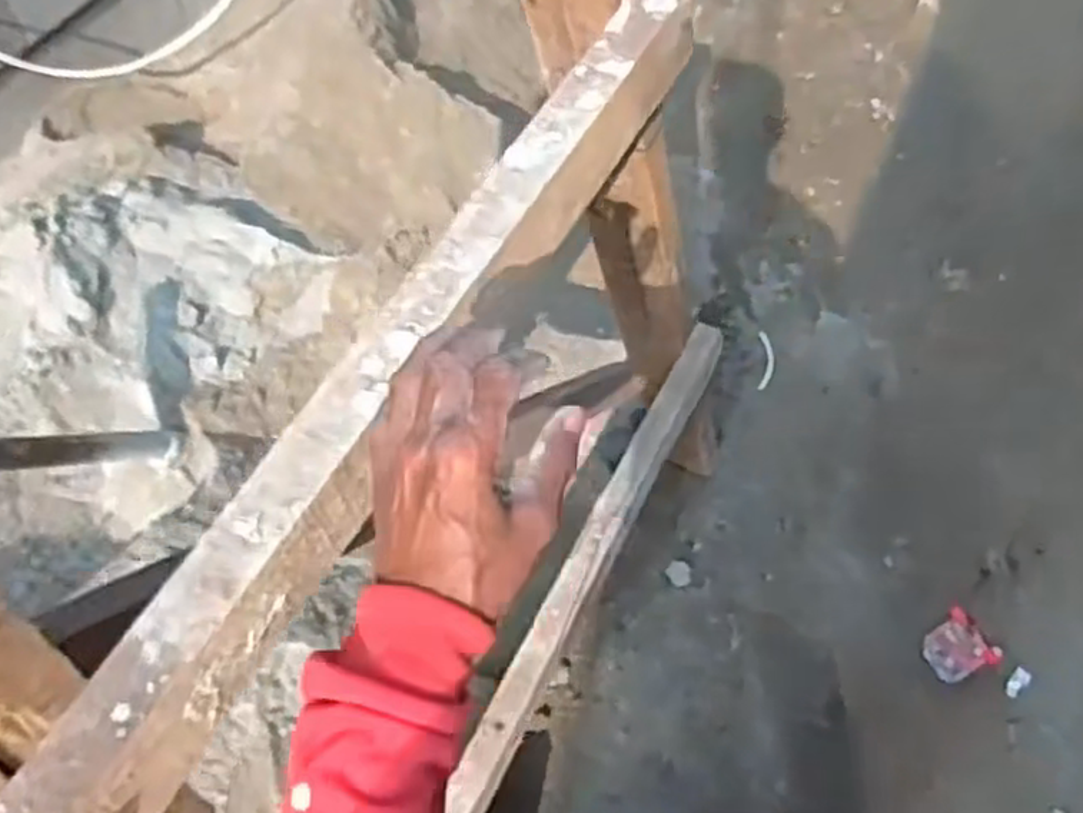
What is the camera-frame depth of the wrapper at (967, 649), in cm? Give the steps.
Opposite edges: (948, 610), (999, 664)
Physical size across the view ≈ 11.2 cm
Size in pixels = √((999 − 948)² + (664 − 610)²) = 74 px
Focal length ≈ 940 px
Distance = focal length × physical size ÷ size in pixels = 940 × 11.2 ÷ 74 = 142.3 cm
